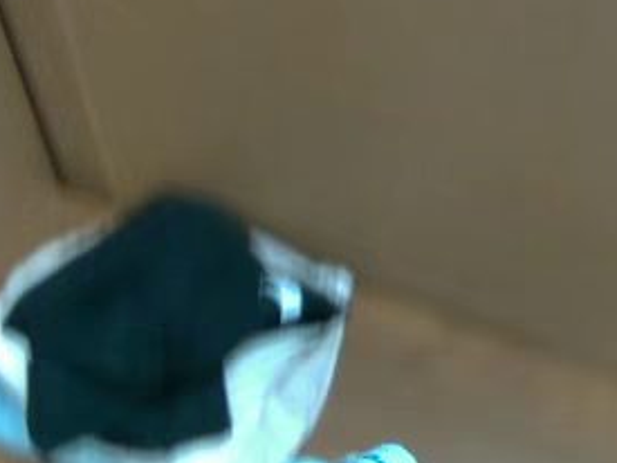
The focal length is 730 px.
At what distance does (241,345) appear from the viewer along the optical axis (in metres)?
0.584

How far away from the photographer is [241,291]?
0.607 metres

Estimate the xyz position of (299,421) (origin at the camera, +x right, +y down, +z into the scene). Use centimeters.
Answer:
(-0.8, 17.7, 67.2)

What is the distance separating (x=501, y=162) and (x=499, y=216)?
0.216ft

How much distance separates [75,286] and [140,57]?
0.703ft

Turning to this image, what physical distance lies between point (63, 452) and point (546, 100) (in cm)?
46.8

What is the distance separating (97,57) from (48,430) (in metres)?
0.337

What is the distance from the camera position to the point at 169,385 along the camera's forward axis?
57.4cm

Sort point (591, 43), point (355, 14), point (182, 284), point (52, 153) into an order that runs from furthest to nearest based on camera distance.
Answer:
point (52, 153) → point (182, 284) → point (355, 14) → point (591, 43)

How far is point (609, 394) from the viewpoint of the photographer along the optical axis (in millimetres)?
739

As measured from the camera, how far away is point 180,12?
62.6 centimetres

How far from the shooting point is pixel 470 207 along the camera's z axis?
25.97 inches

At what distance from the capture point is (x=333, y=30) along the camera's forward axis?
57.6cm

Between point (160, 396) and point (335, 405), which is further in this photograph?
point (335, 405)

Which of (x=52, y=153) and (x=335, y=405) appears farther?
(x=52, y=153)

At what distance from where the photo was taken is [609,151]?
21.86 inches

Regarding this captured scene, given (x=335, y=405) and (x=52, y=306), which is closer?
(x=52, y=306)

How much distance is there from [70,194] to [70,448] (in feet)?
1.246

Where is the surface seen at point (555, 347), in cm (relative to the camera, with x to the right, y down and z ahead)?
(26.8, 12.5, 76.3)

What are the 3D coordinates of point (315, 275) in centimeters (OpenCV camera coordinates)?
(0.8, 4.4, 72.2)

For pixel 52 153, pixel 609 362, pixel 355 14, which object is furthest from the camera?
pixel 52 153

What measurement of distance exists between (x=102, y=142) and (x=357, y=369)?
1.168 ft

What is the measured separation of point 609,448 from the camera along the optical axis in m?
0.693
